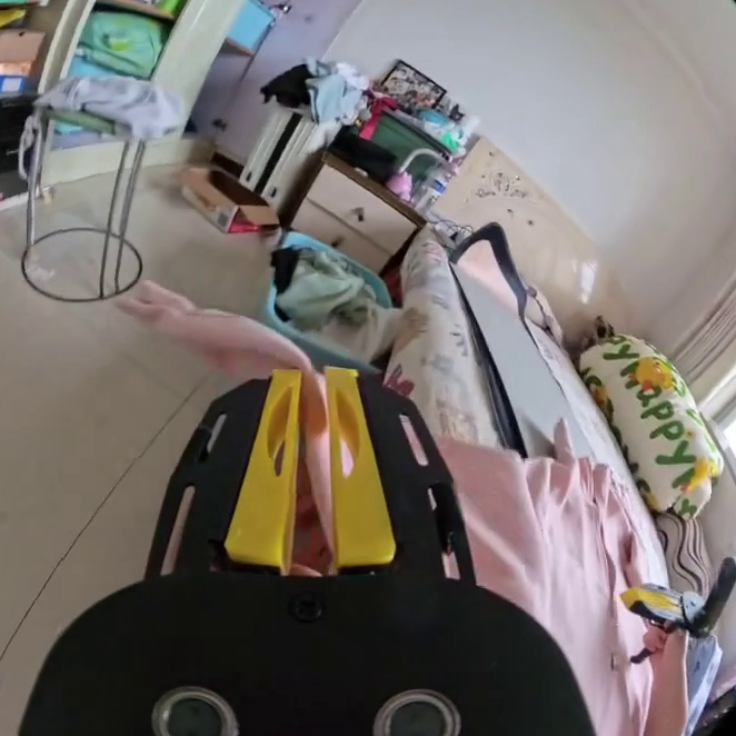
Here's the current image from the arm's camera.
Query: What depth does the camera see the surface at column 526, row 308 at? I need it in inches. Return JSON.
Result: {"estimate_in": 58.6}
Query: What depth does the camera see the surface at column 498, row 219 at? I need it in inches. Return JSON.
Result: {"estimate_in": 65.7}
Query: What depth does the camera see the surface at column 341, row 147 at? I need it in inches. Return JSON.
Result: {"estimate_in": 50.6}
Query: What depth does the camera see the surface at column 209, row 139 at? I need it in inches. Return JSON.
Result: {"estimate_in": 60.0}
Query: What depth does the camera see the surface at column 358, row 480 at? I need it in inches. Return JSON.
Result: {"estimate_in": 3.1}
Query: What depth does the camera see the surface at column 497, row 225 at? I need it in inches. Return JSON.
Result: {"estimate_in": 47.1}
